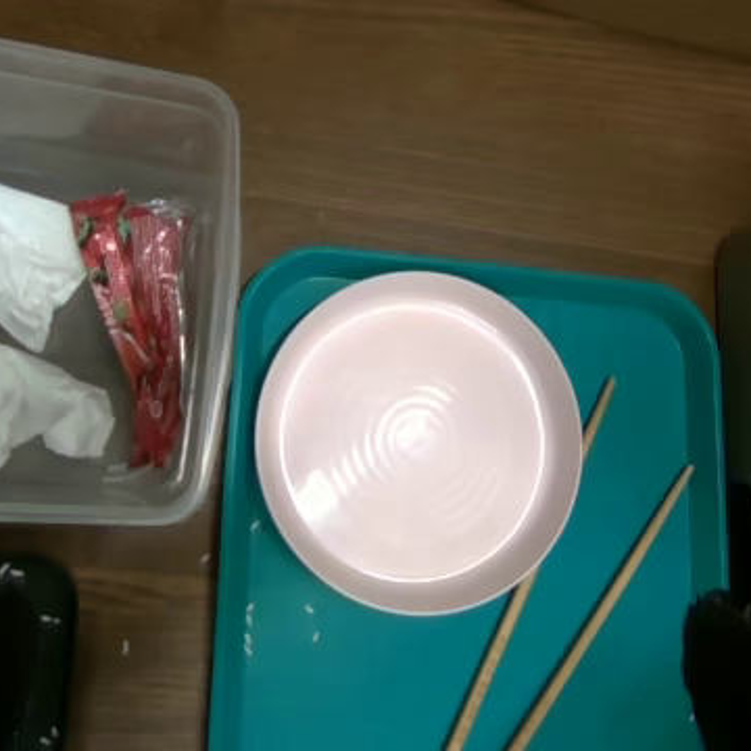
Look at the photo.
Q1. Please say distance from gripper finger tip until the teal tray at <359, 687>. Measure in centimeters. Just the number.
A1. 29.6

